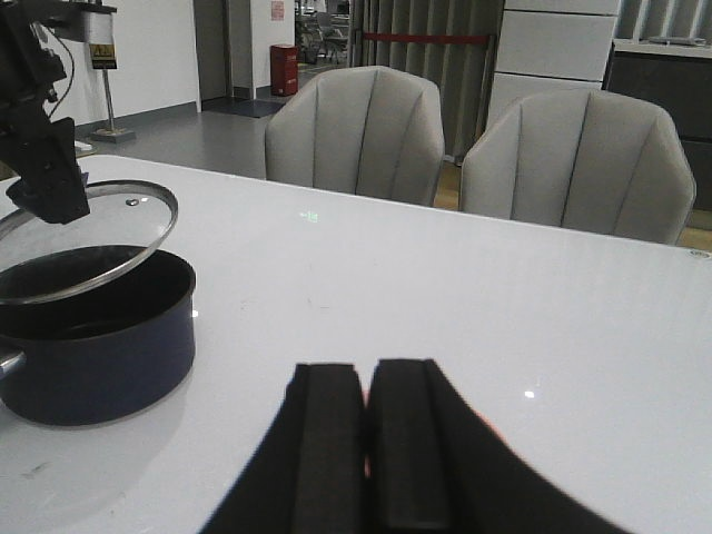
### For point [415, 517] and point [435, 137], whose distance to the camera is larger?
point [435, 137]

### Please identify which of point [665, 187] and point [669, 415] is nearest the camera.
point [669, 415]

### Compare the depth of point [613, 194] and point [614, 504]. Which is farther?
point [613, 194]

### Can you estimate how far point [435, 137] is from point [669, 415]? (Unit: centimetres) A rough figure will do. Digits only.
93

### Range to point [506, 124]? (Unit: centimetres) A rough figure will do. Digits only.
127

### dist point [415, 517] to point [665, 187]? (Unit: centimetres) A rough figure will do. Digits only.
125

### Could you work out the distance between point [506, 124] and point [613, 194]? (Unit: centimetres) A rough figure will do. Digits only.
28

